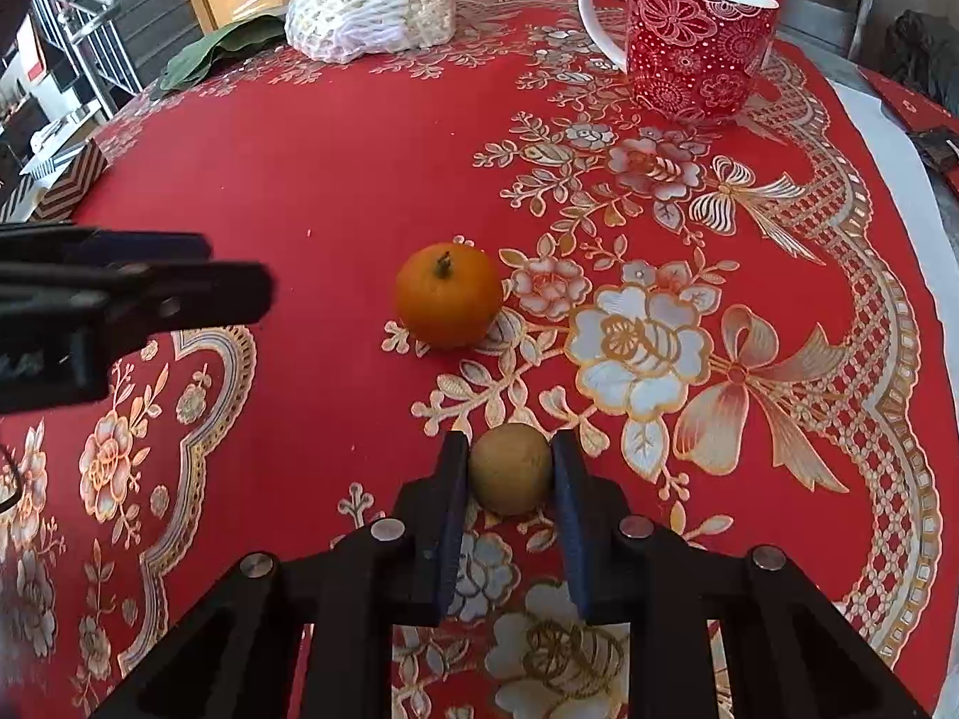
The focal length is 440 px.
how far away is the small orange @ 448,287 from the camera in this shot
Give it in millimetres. Around 128 mm.
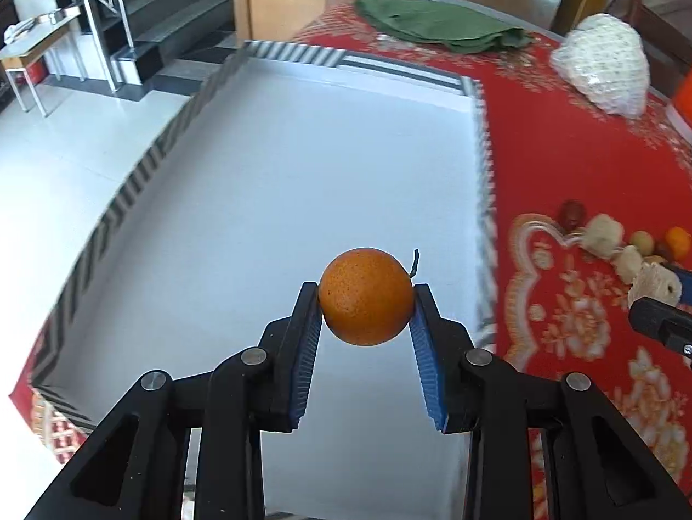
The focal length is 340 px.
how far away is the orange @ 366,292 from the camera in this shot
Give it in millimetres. Around 101 mm.
